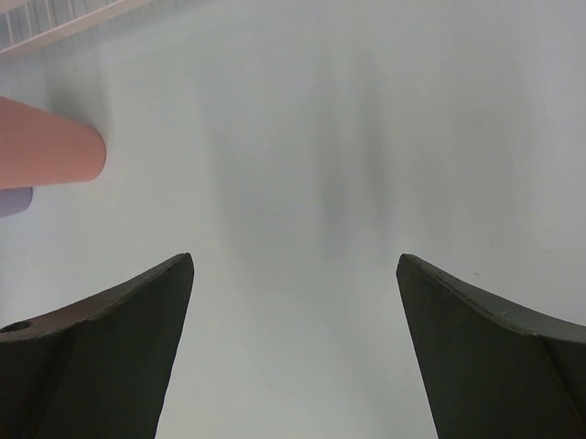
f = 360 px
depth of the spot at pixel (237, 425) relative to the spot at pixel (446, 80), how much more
The gap is 3.2 inches.
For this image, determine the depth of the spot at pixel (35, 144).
It's about 11.6 inches away.
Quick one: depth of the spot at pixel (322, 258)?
It's roughly 12.6 inches from the lens.
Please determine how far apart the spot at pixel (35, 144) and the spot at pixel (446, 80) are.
~13.4 inches
